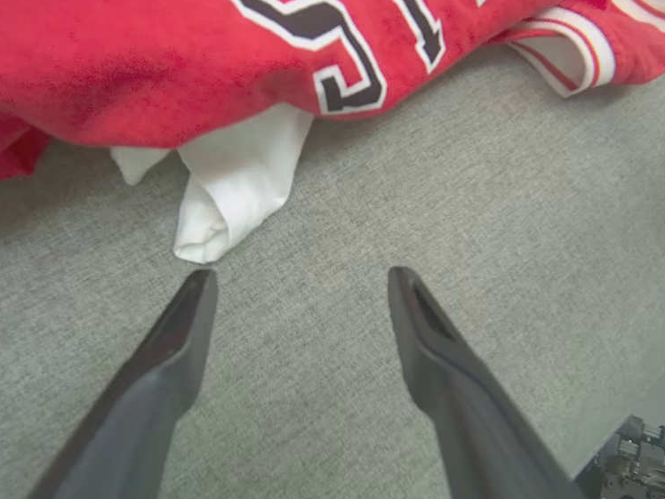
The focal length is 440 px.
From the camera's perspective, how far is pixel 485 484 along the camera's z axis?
6.3 centimetres

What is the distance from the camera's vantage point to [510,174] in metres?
0.198

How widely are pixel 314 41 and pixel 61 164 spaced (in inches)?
3.57

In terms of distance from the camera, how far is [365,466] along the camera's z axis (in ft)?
0.491

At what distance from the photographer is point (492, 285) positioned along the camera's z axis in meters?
0.183

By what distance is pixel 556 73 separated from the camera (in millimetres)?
214

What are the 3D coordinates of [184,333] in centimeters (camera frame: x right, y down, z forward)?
(-2.8, 1.6, 7.9)

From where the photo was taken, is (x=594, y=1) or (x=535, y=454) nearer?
(x=535, y=454)

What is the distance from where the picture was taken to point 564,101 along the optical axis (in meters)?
0.221

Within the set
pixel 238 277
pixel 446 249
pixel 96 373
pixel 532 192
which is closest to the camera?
pixel 96 373

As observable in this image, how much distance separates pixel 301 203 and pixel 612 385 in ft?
0.541

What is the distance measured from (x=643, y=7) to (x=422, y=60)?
0.606ft

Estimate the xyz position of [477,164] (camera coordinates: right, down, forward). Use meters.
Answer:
(0.062, -0.037, 0.192)

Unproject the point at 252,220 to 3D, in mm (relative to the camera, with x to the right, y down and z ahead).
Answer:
(-26, -10, 142)

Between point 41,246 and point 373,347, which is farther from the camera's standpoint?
point 373,347

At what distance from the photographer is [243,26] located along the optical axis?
0.091 meters

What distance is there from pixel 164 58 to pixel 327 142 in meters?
0.091

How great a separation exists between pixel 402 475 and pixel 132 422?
0.391 feet

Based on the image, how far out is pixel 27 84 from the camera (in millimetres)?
71

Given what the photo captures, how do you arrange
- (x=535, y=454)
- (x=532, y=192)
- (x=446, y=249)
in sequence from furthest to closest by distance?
(x=532, y=192)
(x=446, y=249)
(x=535, y=454)

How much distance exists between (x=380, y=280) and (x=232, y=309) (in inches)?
2.19

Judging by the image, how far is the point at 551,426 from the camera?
0.187 m

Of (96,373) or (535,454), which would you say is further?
(96,373)
